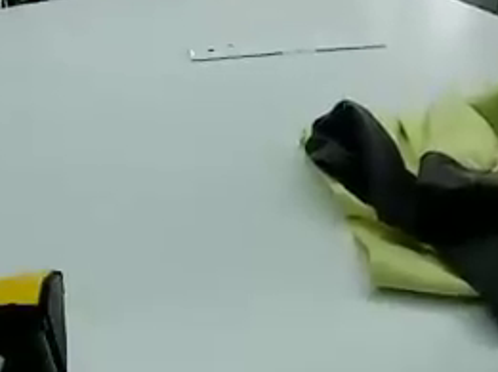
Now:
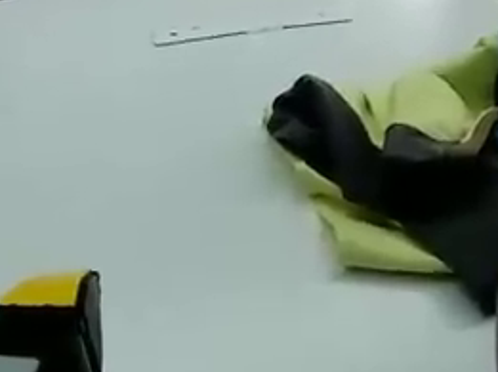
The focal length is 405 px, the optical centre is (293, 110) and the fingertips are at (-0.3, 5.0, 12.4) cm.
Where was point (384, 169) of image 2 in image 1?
[418, 195]
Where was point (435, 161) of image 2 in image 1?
[468, 189]
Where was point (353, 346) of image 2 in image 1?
[384, 362]
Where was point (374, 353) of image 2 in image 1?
[404, 369]
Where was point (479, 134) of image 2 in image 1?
out of view
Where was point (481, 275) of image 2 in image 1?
out of view
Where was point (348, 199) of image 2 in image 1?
[383, 221]
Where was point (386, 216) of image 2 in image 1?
[418, 240]
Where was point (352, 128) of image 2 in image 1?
[388, 154]
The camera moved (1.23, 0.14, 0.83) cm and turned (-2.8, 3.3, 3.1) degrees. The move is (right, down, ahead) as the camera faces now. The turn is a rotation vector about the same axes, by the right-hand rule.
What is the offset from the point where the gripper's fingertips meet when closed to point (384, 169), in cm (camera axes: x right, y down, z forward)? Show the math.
Match in image 1: (418, 195)
Lens distortion: too large to triangulate
Depth ≈ 24.1 cm
Right of the camera = (x − centre x) × depth / focal length = (384 − 293) × 24.1 / 405 = 5.4 cm
Down from the camera = (y − centre y) × depth / focal length = (169 − 110) × 24.1 / 405 = 3.5 cm
From the fingertips = (right, down, depth) − fingertips = (5.4, 3.5, 24.1) − (-0.3, 5.0, 12.4) = (5.7, -1.5, 11.7) cm
Is that point where the fingertips would close? no
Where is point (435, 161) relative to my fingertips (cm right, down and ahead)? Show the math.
Match in image 1: (468, 189)
Lens distortion: too large to triangulate
Depth ≈ 23.3 cm
Right of the camera ≈ 8.6 cm
Down from the camera ≈ 3.1 cm
From the fingertips = (right, down, depth) − fingertips = (8.6, 3.1, 23.3) − (-0.3, 5.0, 12.4) = (8.9, -1.9, 10.9) cm
Is that point where the fingertips would close? no
